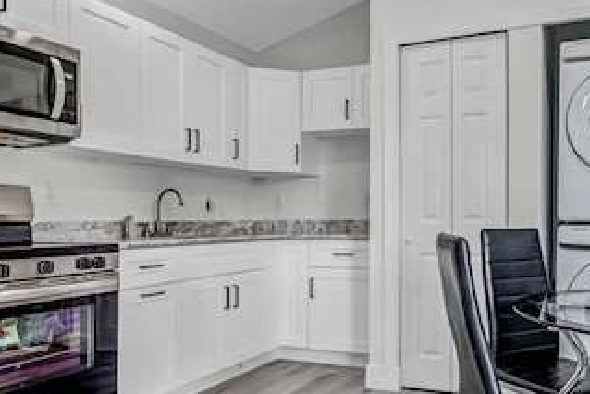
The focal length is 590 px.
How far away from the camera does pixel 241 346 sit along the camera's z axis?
12.8ft

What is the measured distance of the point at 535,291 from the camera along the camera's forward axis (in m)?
2.46

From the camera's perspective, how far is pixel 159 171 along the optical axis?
4283 millimetres

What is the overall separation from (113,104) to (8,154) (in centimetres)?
58

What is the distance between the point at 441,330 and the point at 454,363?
0.70 feet

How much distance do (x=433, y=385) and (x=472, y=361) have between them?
7.31 ft

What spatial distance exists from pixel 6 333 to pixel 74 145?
110 cm

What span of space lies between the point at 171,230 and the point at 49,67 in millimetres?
1603

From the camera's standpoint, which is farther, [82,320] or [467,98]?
[467,98]

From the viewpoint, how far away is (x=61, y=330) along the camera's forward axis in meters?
2.67

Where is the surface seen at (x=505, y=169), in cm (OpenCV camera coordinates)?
(122, -16, 334)

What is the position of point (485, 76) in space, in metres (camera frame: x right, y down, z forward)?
(1.12, -0.70, 3.44)

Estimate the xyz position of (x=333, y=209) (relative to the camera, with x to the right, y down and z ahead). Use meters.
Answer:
(0.33, 0.12, 4.89)

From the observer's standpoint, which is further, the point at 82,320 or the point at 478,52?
the point at 478,52

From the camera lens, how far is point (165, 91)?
377cm

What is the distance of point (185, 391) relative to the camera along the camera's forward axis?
3.50 metres

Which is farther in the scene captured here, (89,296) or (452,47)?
(452,47)

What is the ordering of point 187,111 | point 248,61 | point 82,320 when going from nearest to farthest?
point 82,320 → point 187,111 → point 248,61

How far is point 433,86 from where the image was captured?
3609 mm

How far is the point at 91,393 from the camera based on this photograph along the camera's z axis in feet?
8.92

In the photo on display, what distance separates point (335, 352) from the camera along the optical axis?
4235mm

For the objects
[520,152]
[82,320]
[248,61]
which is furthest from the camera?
[248,61]

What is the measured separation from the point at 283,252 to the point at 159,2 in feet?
6.29
